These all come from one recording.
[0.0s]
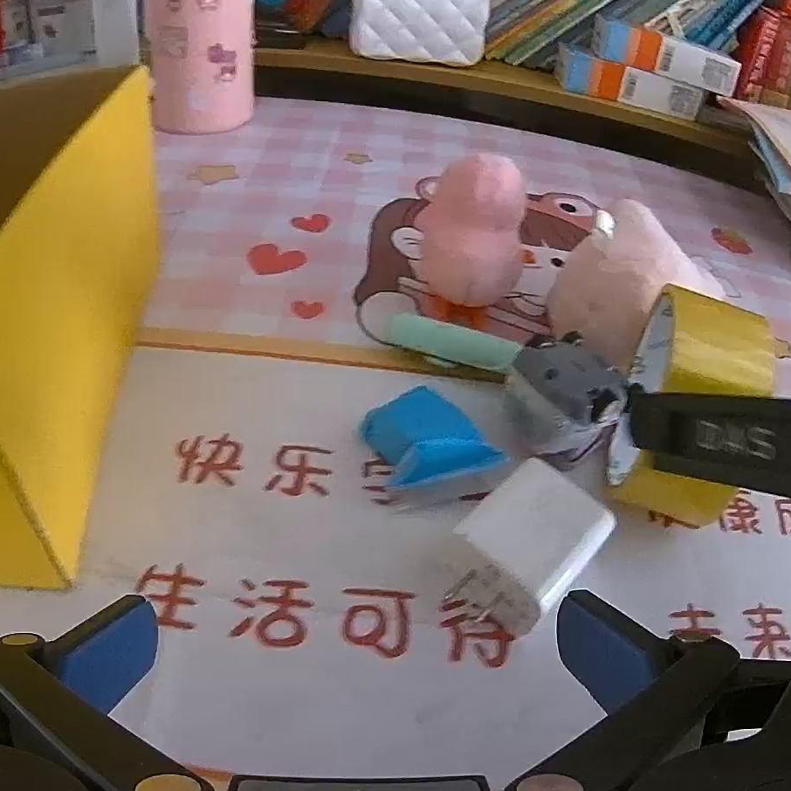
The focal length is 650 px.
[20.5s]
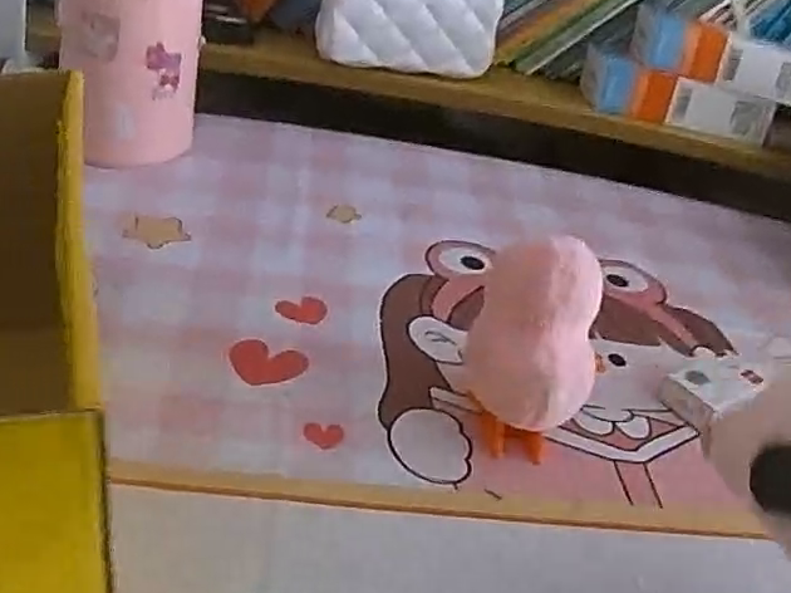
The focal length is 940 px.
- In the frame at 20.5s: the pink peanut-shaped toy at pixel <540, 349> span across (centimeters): 5.4
